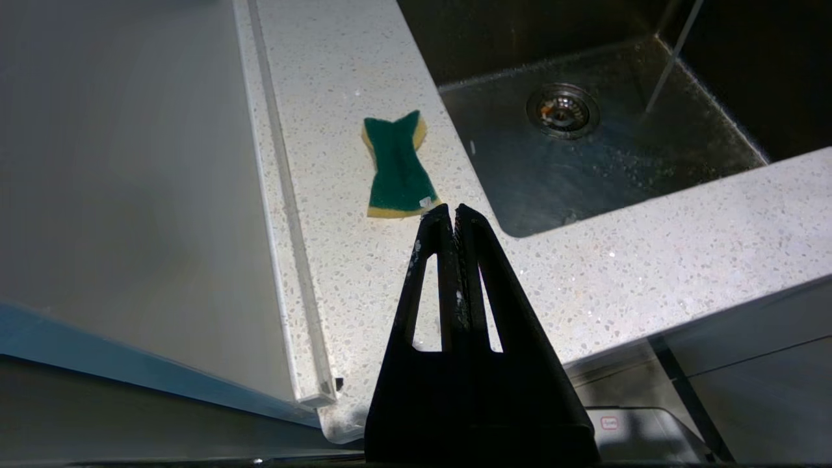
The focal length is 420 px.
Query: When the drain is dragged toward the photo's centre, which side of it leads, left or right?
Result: left
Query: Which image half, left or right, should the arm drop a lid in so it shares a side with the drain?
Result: right
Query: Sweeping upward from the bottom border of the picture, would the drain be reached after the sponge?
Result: yes
